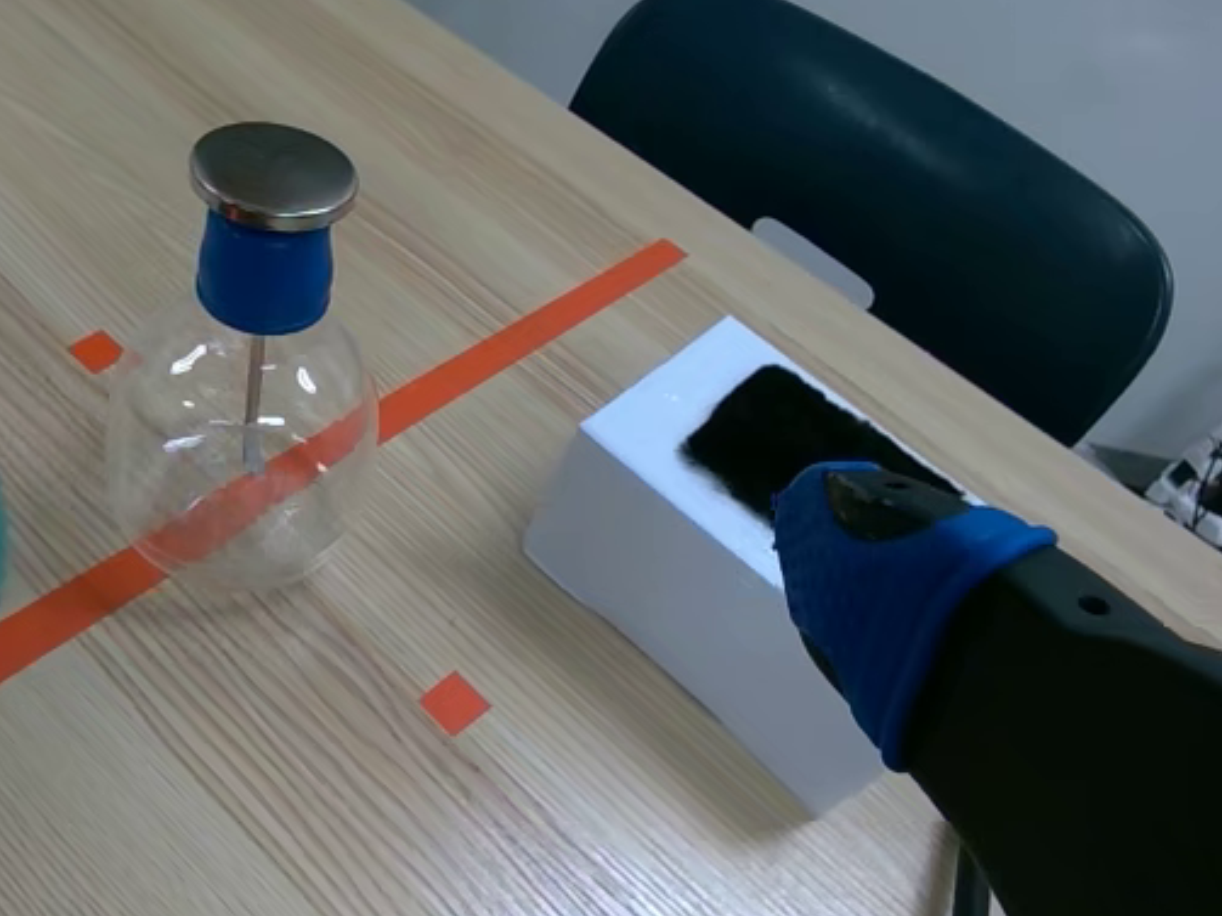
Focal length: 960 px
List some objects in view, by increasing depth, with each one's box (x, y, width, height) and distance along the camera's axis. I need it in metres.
1. clear glass bottle: [107, 124, 270, 464], 0.297 m
2. white box: [525, 318, 357, 496], 0.354 m

